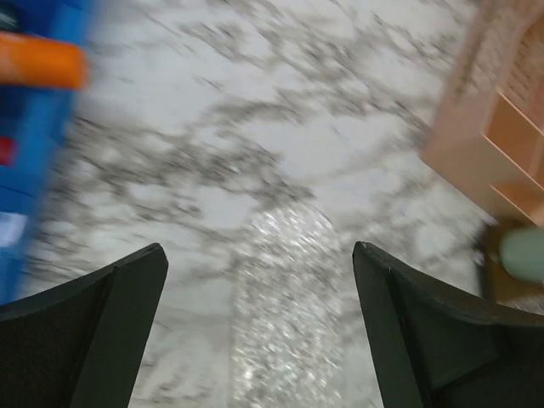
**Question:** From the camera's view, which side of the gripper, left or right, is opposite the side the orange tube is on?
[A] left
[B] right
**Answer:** B

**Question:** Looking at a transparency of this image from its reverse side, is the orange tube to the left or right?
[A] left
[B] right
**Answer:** B

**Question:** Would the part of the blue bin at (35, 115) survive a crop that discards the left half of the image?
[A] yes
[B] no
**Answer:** B

